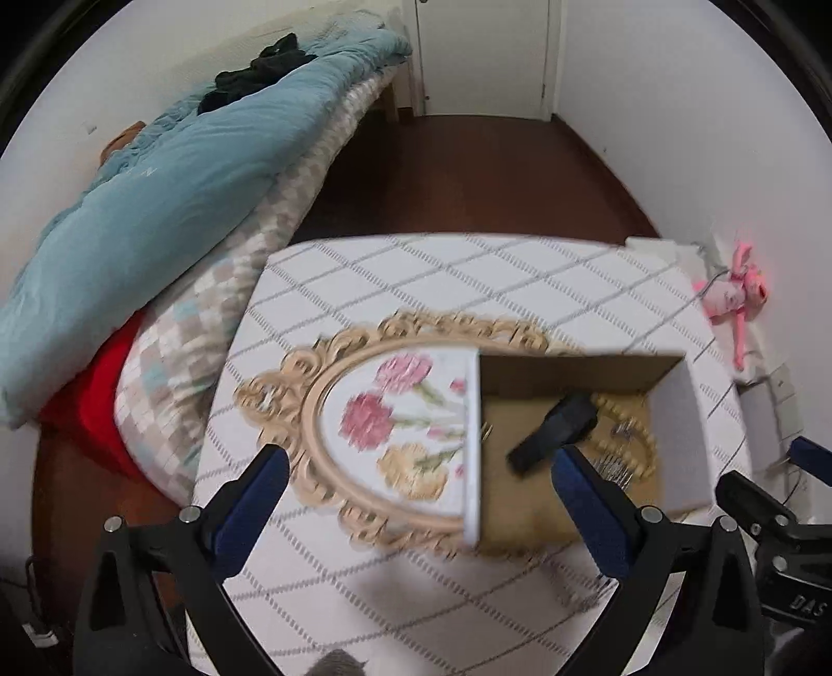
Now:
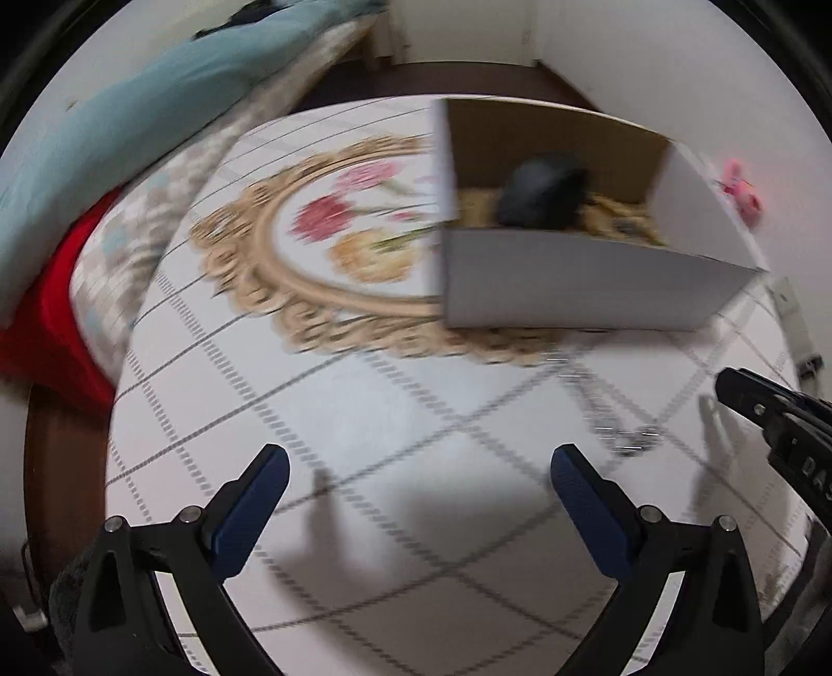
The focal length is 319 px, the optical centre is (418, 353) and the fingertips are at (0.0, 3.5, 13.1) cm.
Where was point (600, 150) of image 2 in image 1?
[608, 375]
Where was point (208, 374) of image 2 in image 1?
[287, 550]
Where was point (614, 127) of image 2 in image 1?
[622, 360]
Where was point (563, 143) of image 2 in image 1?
[577, 374]
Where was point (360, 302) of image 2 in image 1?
[404, 516]
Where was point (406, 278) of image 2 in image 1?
[439, 497]
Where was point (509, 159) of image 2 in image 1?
[530, 381]
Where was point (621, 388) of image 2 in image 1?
[586, 573]
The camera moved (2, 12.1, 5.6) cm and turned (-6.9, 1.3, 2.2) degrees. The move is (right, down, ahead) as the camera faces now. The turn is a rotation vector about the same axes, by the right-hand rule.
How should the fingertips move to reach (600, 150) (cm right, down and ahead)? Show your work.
In image 1: (608, 375)
Lens distortion: too large to triangulate
Estimated depth ≈ 15.8 cm
Right of the camera ≈ 12.4 cm
Down from the camera ≈ -13.8 cm
Offset = (right, down, depth) - fingertips = (12.4, -13.8, 15.8) - (0.0, 3.5, 13.1) = (12.4, -17.3, 2.7) cm
Between the fingers? no
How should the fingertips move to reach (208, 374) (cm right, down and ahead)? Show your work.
In image 1: (287, 550)
Lens distortion: too large to triangulate
Estimated depth ≈ 15.9 cm
Right of the camera ≈ -12.4 cm
Down from the camera ≈ 1.2 cm
Offset = (right, down, depth) - fingertips = (-12.4, 1.2, 15.9) - (0.0, 3.5, 13.1) = (-12.4, -2.3, 2.8) cm
Between the fingers? no
